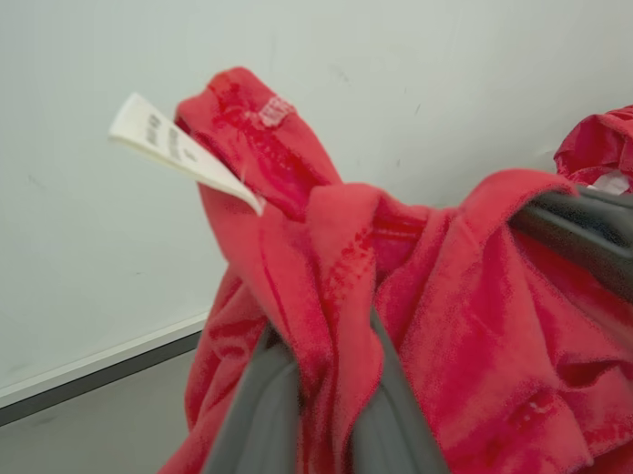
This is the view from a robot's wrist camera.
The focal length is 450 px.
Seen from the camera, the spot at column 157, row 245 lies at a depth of 663 millimetres.
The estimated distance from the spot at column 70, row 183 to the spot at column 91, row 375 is 337 millimetres.
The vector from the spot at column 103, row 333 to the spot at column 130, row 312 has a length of 54 millimetres.
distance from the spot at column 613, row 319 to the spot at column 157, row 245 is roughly 636 millimetres
